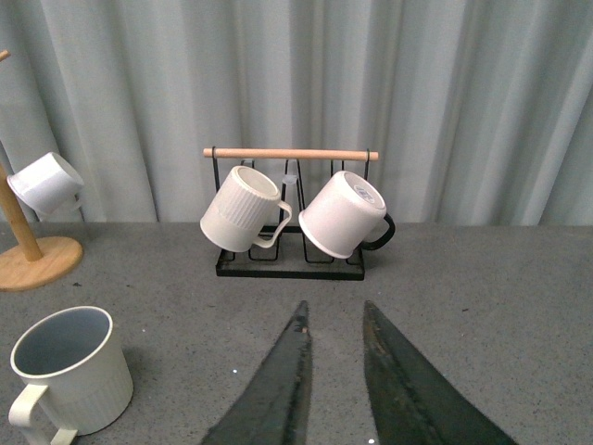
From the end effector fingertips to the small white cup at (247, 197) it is 38.5 centimetres.
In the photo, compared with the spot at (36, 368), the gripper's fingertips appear higher.
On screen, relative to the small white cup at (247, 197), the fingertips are lower.
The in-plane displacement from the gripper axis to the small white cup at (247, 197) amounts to 7.3 centimetres left and 13.4 centimetres down.
